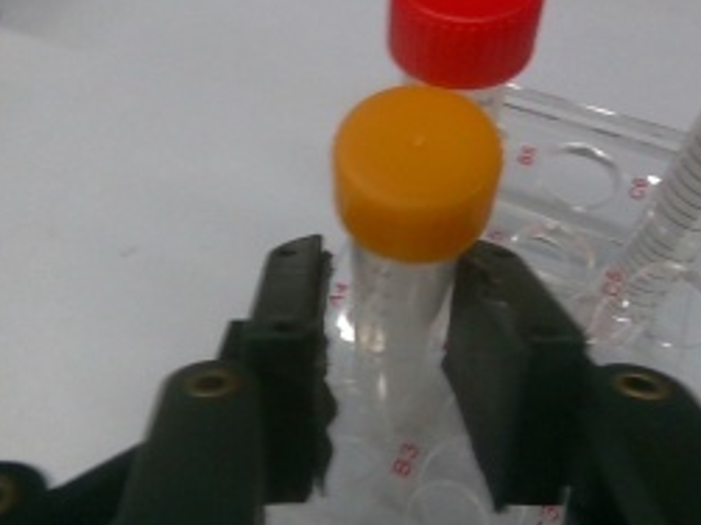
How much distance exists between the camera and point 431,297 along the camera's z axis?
8.6 cm

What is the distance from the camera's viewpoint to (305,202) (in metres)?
0.218

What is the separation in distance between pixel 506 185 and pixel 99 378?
152 mm

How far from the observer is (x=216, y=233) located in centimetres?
21.2

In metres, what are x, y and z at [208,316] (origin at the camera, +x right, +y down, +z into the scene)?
(-0.046, 0.018, 0.195)

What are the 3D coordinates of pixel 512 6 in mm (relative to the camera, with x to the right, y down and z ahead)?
(20, -32, 77)

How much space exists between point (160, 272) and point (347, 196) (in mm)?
158

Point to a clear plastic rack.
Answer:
(576, 174)

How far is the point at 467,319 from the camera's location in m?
0.088

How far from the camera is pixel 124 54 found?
0.858 feet

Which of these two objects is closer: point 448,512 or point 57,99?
point 448,512

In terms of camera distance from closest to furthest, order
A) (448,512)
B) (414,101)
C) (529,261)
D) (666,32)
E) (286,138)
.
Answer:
(414,101) < (448,512) < (529,261) < (286,138) < (666,32)

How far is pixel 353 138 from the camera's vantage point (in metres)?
0.060

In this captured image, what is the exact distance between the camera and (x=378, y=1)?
0.901 feet

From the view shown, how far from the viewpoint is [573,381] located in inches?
2.87

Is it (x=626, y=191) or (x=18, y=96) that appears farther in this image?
(x=18, y=96)

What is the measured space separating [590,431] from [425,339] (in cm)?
3.2

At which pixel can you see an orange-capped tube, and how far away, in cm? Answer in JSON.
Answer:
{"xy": [417, 174], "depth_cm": 5.8}

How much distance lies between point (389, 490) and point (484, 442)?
8.6 centimetres
